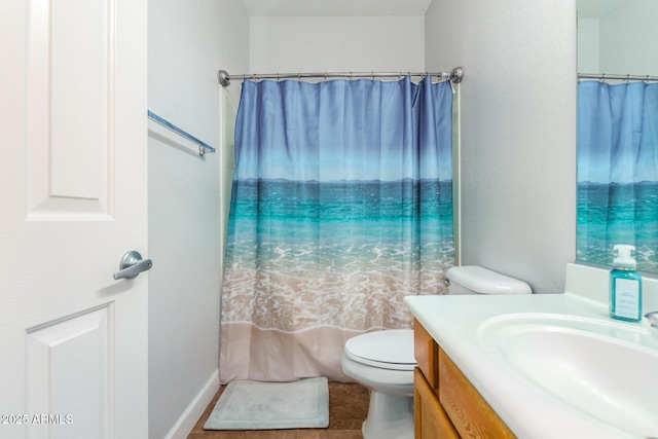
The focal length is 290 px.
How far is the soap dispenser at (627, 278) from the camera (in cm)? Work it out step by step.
Opposite edges: (625, 244), (625, 321)
Physical span ≈ 17.6 cm
Apparent span = 321 - 244 = 77 px
Depth = focal length · physical span / apparent span = 290 · 17.6 / 77 = 66.3 cm
